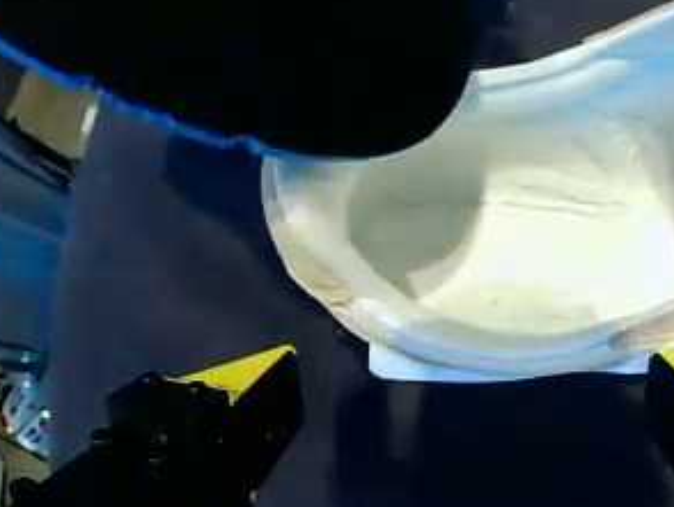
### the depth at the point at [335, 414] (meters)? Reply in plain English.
The point at [335, 414] lies at roughly 0.206 meters from the camera.

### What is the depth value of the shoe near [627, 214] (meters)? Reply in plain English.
The estimated depth of the shoe near [627, 214] from the camera is 0.161 meters.

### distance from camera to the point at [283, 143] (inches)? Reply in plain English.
The estimated depth of the point at [283, 143] from the camera is 2.9 inches.

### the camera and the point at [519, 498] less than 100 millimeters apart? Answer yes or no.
No

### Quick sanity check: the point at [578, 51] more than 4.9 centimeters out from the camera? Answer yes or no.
Yes

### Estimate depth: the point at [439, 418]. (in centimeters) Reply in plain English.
The camera sees the point at [439, 418] at a depth of 19.0 centimeters.

